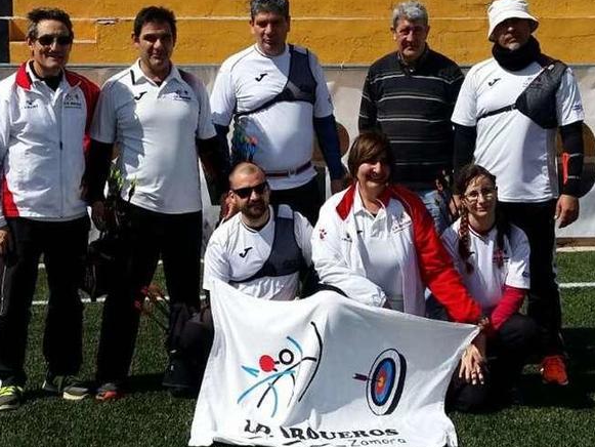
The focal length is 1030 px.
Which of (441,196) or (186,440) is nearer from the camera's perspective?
(186,440)

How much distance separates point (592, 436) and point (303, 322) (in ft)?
4.32

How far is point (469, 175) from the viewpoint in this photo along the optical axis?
15.9 feet

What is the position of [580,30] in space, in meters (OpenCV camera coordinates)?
(3.19, -2.18, 11.55)

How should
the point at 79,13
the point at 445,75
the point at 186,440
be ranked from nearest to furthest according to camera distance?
the point at 186,440, the point at 445,75, the point at 79,13

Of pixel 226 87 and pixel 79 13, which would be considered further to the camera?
pixel 79 13

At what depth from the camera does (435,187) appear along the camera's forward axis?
17.0 ft

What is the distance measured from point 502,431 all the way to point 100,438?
1.73 m

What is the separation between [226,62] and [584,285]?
3.76m

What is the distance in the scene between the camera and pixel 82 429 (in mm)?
4587

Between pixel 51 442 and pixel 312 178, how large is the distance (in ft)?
5.89

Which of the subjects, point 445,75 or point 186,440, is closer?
point 186,440

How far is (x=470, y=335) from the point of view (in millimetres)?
4576

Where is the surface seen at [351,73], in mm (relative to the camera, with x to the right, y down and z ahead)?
(476, -1314, 9045)

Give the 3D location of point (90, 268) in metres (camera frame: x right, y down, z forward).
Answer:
(-0.98, 0.21, 4.93)

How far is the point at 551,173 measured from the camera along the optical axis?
5.19 meters

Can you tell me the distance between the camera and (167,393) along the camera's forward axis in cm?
510

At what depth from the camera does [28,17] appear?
4.82 m

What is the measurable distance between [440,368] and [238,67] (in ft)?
5.77

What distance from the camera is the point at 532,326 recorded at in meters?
4.76

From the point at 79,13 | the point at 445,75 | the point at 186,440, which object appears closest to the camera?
the point at 186,440

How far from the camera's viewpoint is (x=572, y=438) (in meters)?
4.31

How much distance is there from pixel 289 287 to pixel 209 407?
679 mm
